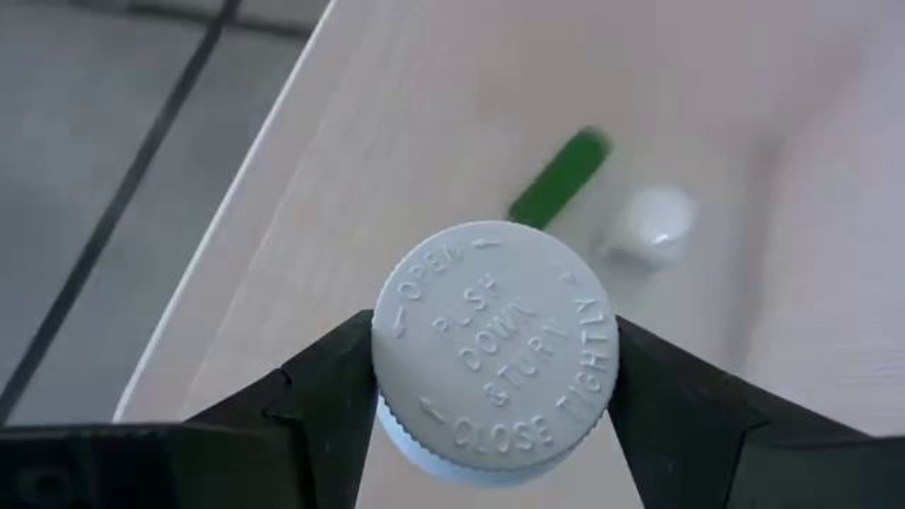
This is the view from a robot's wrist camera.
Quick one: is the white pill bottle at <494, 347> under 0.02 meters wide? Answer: no
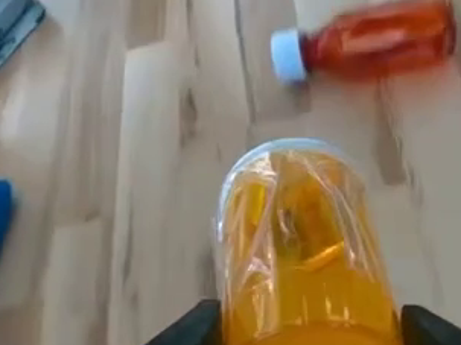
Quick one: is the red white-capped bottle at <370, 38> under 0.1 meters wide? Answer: yes
